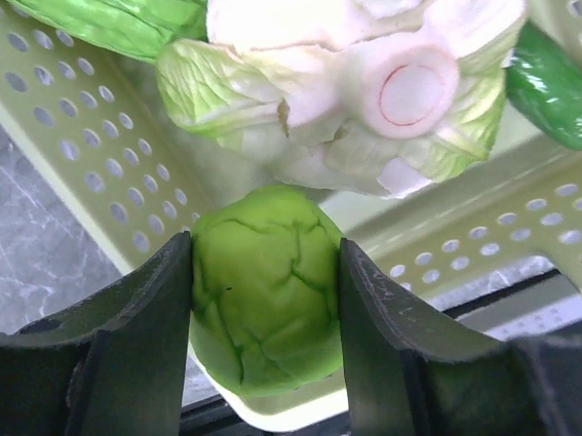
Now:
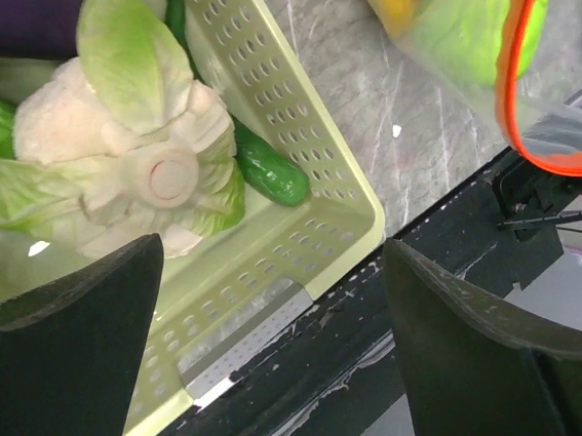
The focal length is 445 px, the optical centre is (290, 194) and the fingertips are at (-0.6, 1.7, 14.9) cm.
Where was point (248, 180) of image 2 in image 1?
[514, 104]
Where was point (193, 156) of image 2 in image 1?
[453, 62]
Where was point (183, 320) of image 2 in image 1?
[391, 268]
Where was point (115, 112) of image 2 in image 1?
out of view
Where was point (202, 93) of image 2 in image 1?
out of view
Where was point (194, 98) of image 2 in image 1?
out of view
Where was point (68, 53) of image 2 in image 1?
out of view
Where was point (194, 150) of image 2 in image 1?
[456, 52]
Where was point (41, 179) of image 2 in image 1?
[234, 72]
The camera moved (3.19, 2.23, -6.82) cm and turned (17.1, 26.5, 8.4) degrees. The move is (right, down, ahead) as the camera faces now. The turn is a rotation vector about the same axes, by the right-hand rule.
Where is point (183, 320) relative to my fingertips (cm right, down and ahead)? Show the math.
Same point in image 1: (391, 268)
Lens distortion: small
With the camera's turn undone = (391, 268) rotated by (-17.1, -26.5, -8.4) degrees = (202, 416)
Parallax in y = 416 - 320 = 96 px
Pixels from centre = 416 - 194 = 222 px
Depth = (focal length × move down - pixels from centre × move ahead) / parallax = (445 × 2.23 - 222 × (-6.82)) / 96 = (992.35 - (-1514.04)) / 96 = 2506.39 / 96 = 26.1 cm
Right of the camera = (x - centre x) × depth / focal length = (183 - 290) × 26.1 / 445 = -6.3 cm
Down from the camera = (y - centre y) × depth / focal length = (320 - 194) × 26.1 / 445 = 7.4 cm
From the fingertips = (right, down, depth) - fingertips = (-6.3, 7.4, 26.1) - (-0.6, 1.7, 14.9) = (-5.7, 5.7, 11.2) cm
If I closed now, would that point be between the fingertips? no
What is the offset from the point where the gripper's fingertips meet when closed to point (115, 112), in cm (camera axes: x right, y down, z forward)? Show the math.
Same point in image 1: out of view, so can't triangulate
Depth by eye ≈ 19.2 cm
Right of the camera = (x - centre x) × depth / focal length = (115 - 290) × 19.2 / 445 = -7.6 cm
Down from the camera = (y - centre y) × depth / focal length = (112 - 194) × 19.2 / 445 = -3.5 cm
From the fingertips = (right, down, depth) - fingertips = (-7.6, -3.5, 19.2) - (-0.6, 1.7, 14.9) = (-7.0, -5.2, 4.3) cm
If I closed now, would that point be between the fingertips? no
